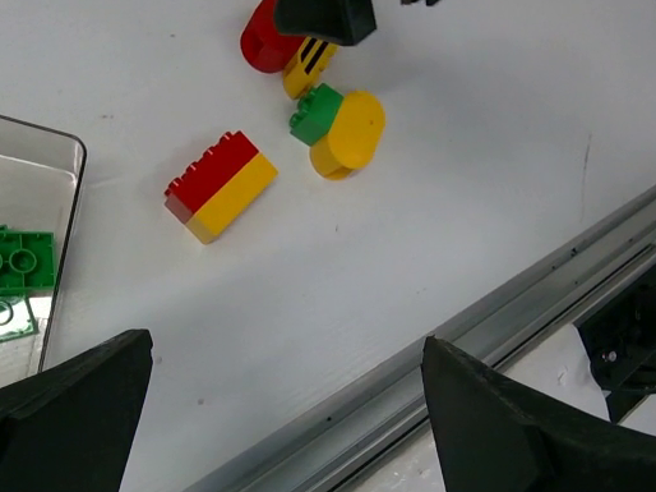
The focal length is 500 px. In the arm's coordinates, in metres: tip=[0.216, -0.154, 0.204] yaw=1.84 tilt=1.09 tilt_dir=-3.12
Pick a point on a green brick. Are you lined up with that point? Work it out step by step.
Green brick: pixel (319, 106)
Where the gripper would land if lowered vertically: (168, 355)
Offset right in the picture ≈ 0.090 m
Offset up in the picture ≈ 0.175 m
Picture right, in the arm's axes = (cos(yaw), sin(yaw)) = (cos(1.84), sin(1.84)) = (-0.266, 0.964)
Picture up, in the arm's axes = (-sin(yaw), cos(yaw)) = (-0.964, -0.266)
Move = offset right · picture right + offset up · picture up = 0.090 · (-0.266, 0.964) + 0.175 · (-0.964, -0.266) = (-0.193, 0.040) m
Goal = tip + move = (0.216, -0.154) + (-0.193, 0.040) = (0.023, -0.114) m
Distance to move = √((-0.193)² + 0.040²) = 0.197 m
Lined up (within 0.02 m)? 0.197 ≥ 0.02, so no
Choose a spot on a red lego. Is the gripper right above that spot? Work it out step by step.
Red lego: pixel (268, 49)
Where the gripper would land if lowered vertically: (168, 355)
Offset right in the picture ≈ 0.051 m
Offset up in the picture ≈ 0.210 m
Picture right, in the arm's axes = (cos(yaw), sin(yaw)) = (cos(1.84), sin(1.84)) = (-0.266, 0.964)
Picture up, in the arm's axes = (-sin(yaw), cos(yaw)) = (-0.964, -0.266)
Move = offset right · picture right + offset up · picture up = 0.051 · (-0.266, 0.964) + 0.210 · (-0.964, -0.266) = (-0.216, -0.007) m
Goal = tip + move = (0.216, -0.154) + (-0.216, -0.007) = (0.000, -0.161) m
Distance to move = √((-0.216)² + (-0.007)²) = 0.216 m
Lined up (within 0.02 m)? 0.216 ≥ 0.02, so no
